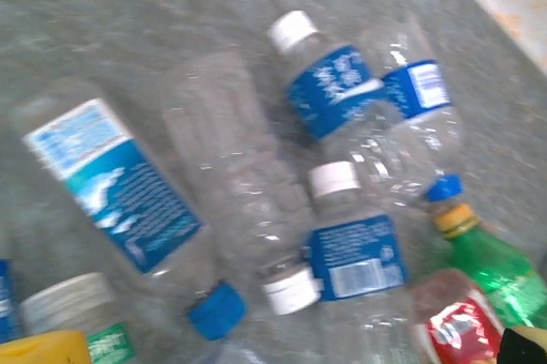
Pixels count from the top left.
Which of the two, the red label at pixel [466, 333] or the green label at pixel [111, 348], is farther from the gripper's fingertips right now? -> the red label
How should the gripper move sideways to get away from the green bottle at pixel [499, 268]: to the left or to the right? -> left
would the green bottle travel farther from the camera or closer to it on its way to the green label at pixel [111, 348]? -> closer
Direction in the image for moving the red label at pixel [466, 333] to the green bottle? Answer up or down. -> up
